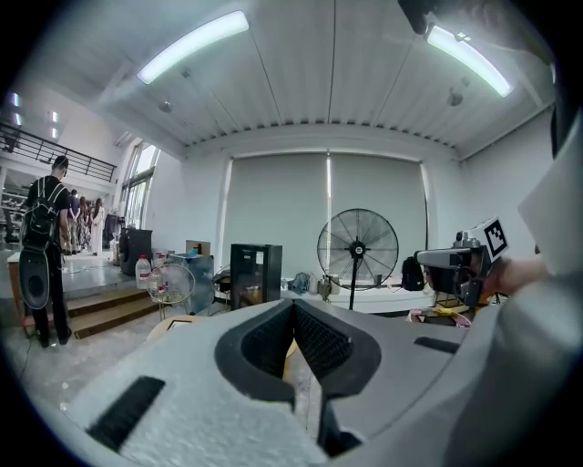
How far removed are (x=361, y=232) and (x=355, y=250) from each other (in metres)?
0.187

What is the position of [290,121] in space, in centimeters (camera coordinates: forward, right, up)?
(185.0, -2.6, 175.6)

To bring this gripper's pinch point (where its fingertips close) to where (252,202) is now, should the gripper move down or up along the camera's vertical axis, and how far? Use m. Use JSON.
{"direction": "up", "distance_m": 0.555}

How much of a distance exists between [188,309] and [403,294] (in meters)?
3.062

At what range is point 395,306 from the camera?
5.260 feet

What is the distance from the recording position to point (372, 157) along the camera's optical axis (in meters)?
2.010

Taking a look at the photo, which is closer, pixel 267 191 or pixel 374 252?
pixel 374 252

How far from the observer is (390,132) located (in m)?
1.687

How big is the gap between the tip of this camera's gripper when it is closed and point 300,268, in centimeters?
203.4

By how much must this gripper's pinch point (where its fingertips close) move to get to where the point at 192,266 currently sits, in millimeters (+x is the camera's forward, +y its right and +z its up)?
(1470, -1334, -416)

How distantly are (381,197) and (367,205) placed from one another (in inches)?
11.42

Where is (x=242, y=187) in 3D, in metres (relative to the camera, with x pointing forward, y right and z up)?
(2.289, -0.864, 0.784)

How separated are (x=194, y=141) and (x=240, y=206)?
1.767m

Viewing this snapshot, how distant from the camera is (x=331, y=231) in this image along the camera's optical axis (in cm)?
138.0

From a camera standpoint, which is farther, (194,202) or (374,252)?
(194,202)

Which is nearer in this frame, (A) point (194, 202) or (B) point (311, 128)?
(B) point (311, 128)

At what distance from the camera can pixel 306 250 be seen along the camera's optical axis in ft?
6.817

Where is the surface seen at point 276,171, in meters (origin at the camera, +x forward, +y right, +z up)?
(2.224, -0.260, 1.021)

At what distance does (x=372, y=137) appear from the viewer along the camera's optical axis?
5.743 ft

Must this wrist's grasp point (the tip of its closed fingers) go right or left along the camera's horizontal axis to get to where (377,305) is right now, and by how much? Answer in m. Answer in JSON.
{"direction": "right", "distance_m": 1.224}

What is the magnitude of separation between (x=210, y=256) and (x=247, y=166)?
169.3 centimetres

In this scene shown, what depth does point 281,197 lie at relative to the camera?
2.180 metres

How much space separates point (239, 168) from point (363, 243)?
239.5 cm

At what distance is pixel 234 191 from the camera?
230.5 cm

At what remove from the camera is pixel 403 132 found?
164.5 centimetres
